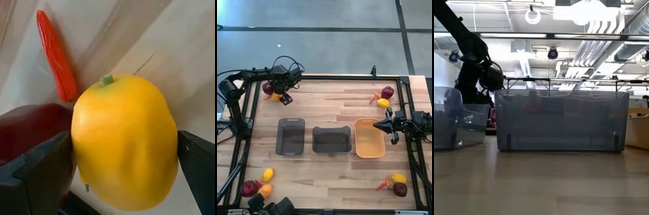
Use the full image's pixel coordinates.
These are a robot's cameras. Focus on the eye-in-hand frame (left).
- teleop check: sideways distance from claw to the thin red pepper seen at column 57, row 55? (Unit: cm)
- Left 4.1 centimetres.
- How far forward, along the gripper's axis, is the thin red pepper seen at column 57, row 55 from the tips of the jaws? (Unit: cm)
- Roughly 2.4 centimetres.
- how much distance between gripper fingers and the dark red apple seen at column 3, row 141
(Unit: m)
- Roughly 0.066 metres.
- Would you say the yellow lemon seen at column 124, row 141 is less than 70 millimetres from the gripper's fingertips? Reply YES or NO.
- YES.
